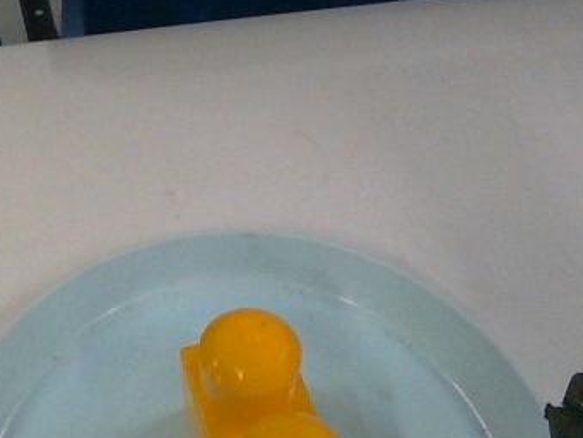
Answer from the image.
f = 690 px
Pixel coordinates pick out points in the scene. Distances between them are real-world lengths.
point (524, 271) / point (288, 242) distance	9.4 centimetres
measured depth of point (530, 226)	29.5 centimetres
closer to viewer point (457, 178) vs point (288, 242)	point (288, 242)
point (190, 211) camera range	28.3 centimetres
which farther point (524, 271) vs point (486, 101)	point (486, 101)
point (418, 127) distance from lens	33.7 centimetres
straight-line distance point (486, 101) to point (457, 178)	6.4 centimetres
3D dist point (530, 226) to point (418, 127)	7.3 centimetres
